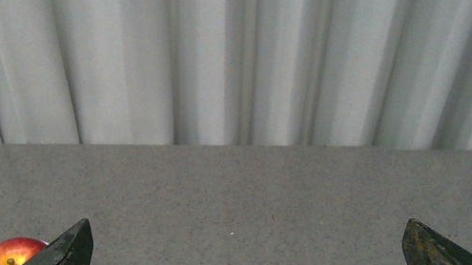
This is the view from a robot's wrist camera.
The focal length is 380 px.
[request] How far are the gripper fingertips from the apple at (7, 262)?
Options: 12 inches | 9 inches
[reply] 12 inches
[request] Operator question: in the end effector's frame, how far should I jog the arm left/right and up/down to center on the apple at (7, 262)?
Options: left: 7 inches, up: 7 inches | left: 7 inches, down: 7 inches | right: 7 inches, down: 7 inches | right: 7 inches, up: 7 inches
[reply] left: 7 inches, down: 7 inches
